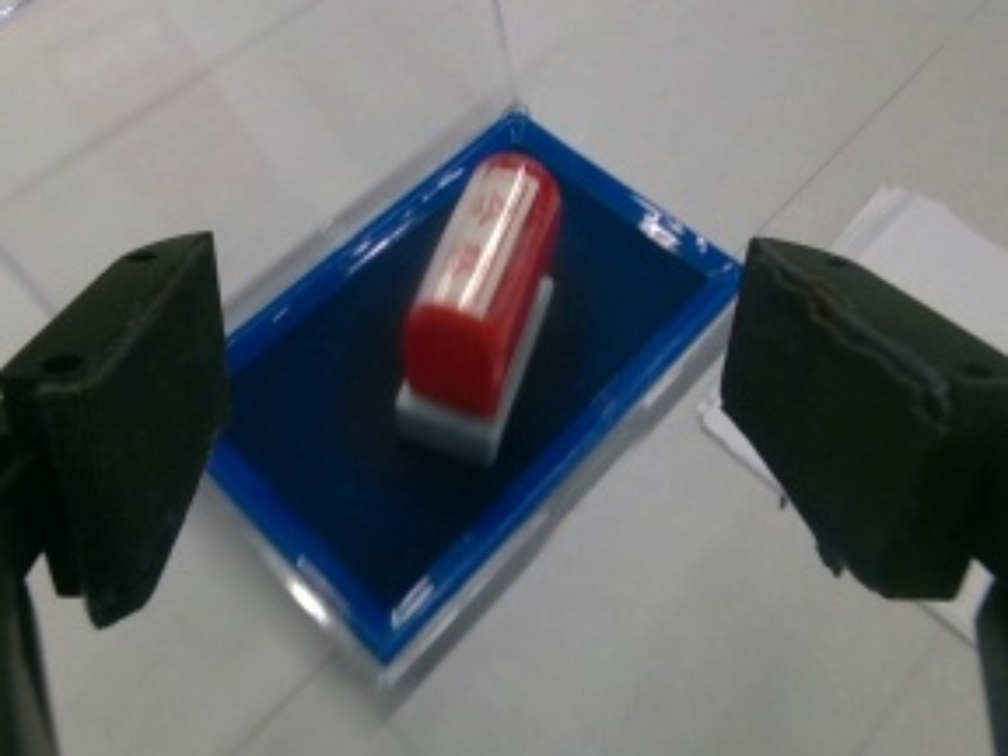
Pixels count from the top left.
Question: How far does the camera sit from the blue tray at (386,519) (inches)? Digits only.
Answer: 7

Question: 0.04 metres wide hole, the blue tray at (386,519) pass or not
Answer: no

